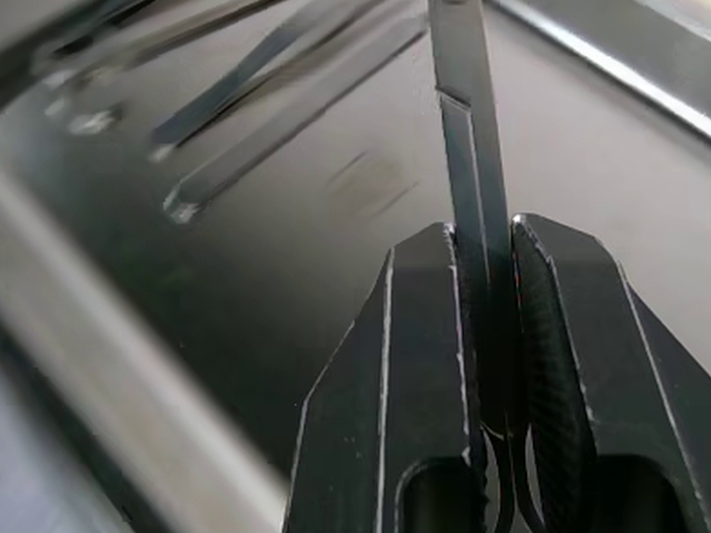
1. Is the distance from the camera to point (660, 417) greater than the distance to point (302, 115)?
No
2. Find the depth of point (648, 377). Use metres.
0.064 m
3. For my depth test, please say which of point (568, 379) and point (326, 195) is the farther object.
Point (326, 195)
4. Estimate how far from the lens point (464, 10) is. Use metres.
0.103 m
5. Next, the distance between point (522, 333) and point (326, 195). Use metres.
0.107 m
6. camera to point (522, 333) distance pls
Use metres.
0.081 m
